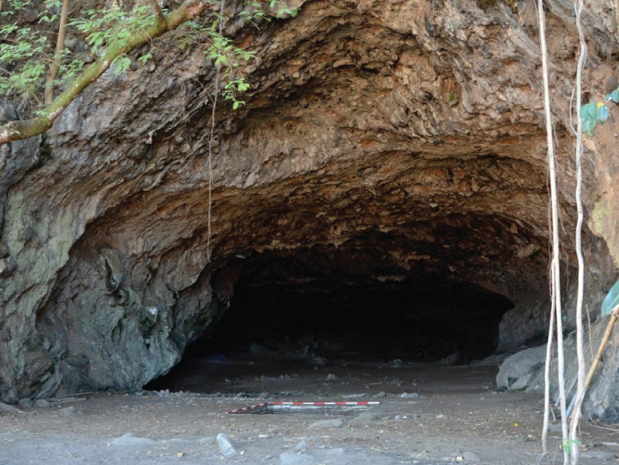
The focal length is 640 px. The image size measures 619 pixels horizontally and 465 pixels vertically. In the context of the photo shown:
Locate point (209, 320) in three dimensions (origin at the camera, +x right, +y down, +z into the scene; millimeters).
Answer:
(-1993, 1742, 12727)

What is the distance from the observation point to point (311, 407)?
8.03 meters

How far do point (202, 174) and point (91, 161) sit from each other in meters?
1.56

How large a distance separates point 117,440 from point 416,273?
33.8ft

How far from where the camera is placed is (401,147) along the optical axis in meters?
8.87

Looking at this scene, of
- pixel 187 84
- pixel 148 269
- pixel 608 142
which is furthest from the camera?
pixel 148 269

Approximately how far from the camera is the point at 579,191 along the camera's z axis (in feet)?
10.6

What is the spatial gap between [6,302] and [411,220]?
6.76 metres

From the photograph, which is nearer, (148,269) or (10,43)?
(10,43)

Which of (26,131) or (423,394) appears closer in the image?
(26,131)

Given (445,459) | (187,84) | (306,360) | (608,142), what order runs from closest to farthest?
(445,459), (608,142), (187,84), (306,360)

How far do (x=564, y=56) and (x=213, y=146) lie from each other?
4.83m

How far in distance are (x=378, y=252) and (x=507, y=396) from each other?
6.05 metres

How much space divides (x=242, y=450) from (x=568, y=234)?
589 centimetres

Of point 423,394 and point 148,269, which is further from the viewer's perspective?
point 148,269

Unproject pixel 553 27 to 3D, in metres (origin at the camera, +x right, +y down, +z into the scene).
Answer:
(2.20, -1.84, 5.74)

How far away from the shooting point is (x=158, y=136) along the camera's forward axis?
8.34 meters

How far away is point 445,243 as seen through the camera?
12696 millimetres

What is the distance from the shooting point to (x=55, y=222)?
8.57 meters

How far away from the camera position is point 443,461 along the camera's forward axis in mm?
4376

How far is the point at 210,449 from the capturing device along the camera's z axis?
16.2 feet

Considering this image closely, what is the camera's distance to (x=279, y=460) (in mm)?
4448

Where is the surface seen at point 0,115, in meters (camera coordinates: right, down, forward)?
(-3.78, -1.43, 7.87)
